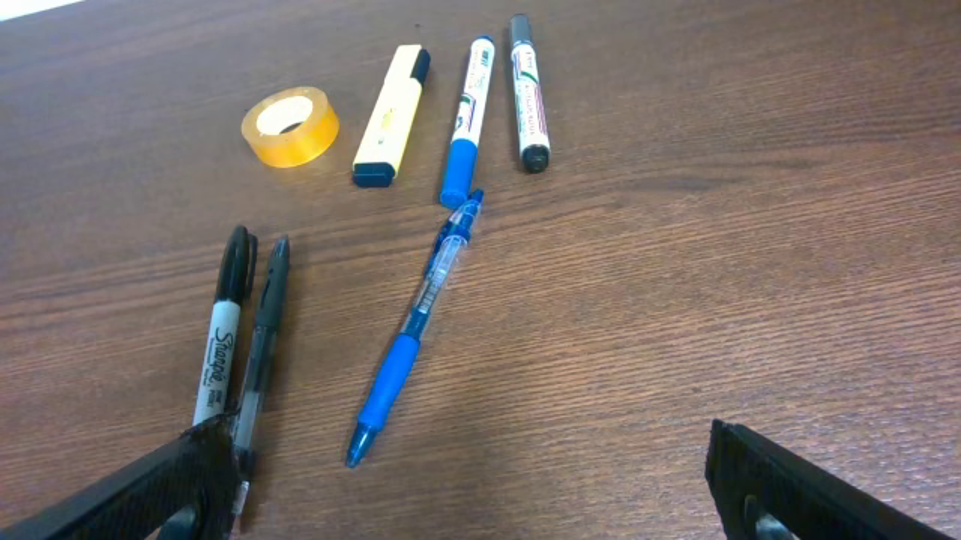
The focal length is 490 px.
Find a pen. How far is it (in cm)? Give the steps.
Location: (455, 231)
Endpoints: (349, 467), (474, 191)
Span in pixels = sqrt((474 - 349)^2 + (467 - 191)^2) = 303 px
True span: about 14.3 cm
Depth = focal length * true span / span in pixels = 490 * 14.3 / 303 = 23.1 cm
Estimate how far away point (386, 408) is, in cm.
19.7
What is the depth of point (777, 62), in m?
0.284
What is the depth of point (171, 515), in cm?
7.5
